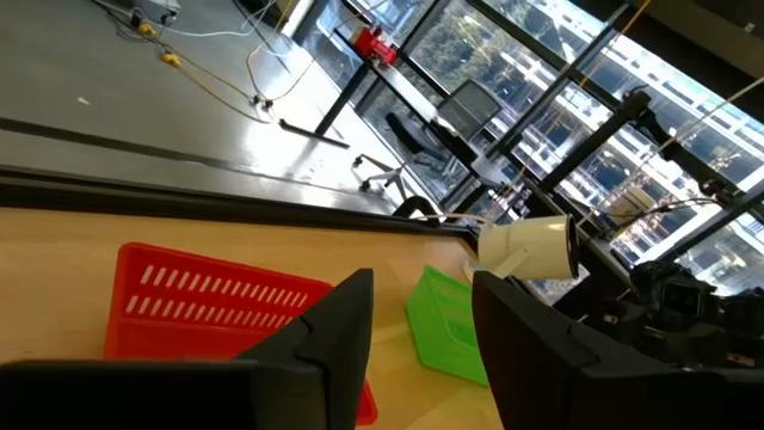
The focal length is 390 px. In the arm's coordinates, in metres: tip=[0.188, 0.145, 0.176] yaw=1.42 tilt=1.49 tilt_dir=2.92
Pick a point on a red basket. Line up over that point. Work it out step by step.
Red basket: pixel (199, 305)
Spot straight below the gripper: below the image
Error right in the image ≈ -0.041 m
Error up in the image ≈ 0.120 m
Image right, in the arm's axes = (cos(yaw), sin(yaw)) = (cos(1.42), sin(1.42)) = (0.150, 0.989)
Image up, in the arm's axes = (-sin(yaw), cos(yaw)) = (-0.989, 0.150)
Move = error right × image right + error up × image up = -0.041 × (0.150, 0.989) + 0.120 × (-0.989, 0.150) = (-0.125, -0.023) m
New position = tip + move = (0.188, 0.145) + (-0.125, -0.023) = (0.063, 0.122) m
Distance to move = √((-0.125)² + (-0.023)²) = 0.127 m
Lined up before moving (within 0.02 m)? 0.127 ≥ 0.02, so no
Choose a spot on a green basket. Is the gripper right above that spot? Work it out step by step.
Green basket: pixel (438, 305)
Spot straight below the gripper: below the image
Error right in the image ≈ 0.167 m
Error up in the image ≈ 0.250 m
Image right, in the arm's axes = (cos(yaw), sin(yaw)) = (cos(1.42), sin(1.42)) = (0.150, 0.989)
Image up, in the arm's axes = (-sin(yaw), cos(yaw)) = (-0.989, 0.150)
Move = error right × image right + error up × image up = 0.167 × (0.150, 0.989) + 0.250 × (-0.989, 0.150) = (-0.222, 0.203) m
New position = tip + move = (0.188, 0.145) + (-0.222, 0.203) = (-0.034, 0.348) m
Distance to move = √((-0.222)² + 0.203²) = 0.301 m
Lined up (within 0.02 m)? 0.301 ≥ 0.02, so no
